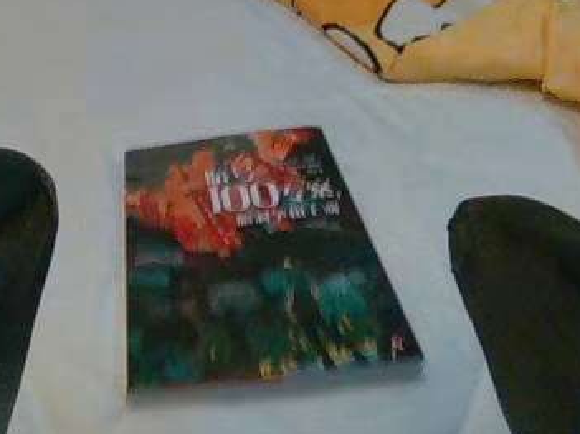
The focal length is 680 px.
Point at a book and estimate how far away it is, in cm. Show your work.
Pixel: (255, 276)
Endpoints: (126, 274), (370, 241)
Span in the image = sqrt((370 - 126)**2 + (274 - 241)**2) = 246 px
True span ~ 13.8 cm
Depth = focal length * true span / span in the image = 680 * 13.8 / 246 = 38.1 cm
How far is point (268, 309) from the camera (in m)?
0.35
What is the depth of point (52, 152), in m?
0.50
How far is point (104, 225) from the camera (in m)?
0.42
